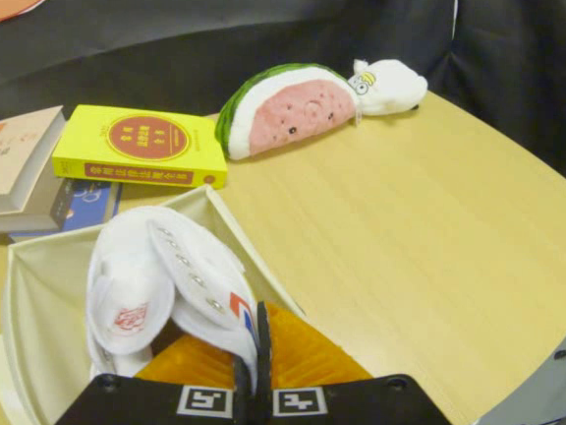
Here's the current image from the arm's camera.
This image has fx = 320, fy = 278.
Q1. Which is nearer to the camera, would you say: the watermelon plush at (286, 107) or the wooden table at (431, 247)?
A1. The wooden table

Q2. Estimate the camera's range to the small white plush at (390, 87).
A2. 590 millimeters

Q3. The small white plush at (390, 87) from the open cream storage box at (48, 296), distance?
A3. 698 millimeters

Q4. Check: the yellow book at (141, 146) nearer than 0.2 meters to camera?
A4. Nope

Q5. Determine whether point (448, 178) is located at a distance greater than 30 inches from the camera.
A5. Nope

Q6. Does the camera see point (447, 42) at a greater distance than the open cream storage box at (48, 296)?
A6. Yep

